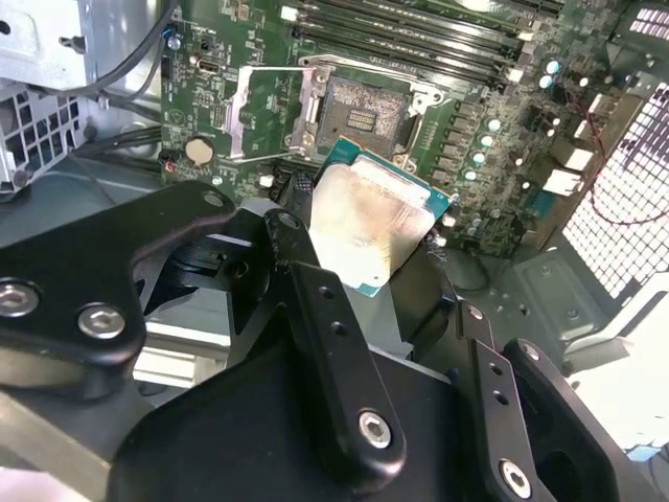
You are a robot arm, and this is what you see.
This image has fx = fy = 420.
Prompt: Please report the distance between the lens and the spot at pixel (375, 256). Measure in inches. Digits only.
Response: 6.0

Prompt: how far is it the spot at pixel (590, 421) to the cpu at (371, 225)
Measure in inches. Digits only.
Response: 3.2

Prompt: how far away is the spot at pixel (530, 301) from the camera in this shot
Measure in inches. Digits only.
Response: 11.3

Prompt: Let me know the depth of the spot at pixel (71, 192). Measure in inches. Digits only.
Response: 12.0

Prompt: The cpu at (371, 225) is how far from the camera in inches? Digits only.
Response: 5.6

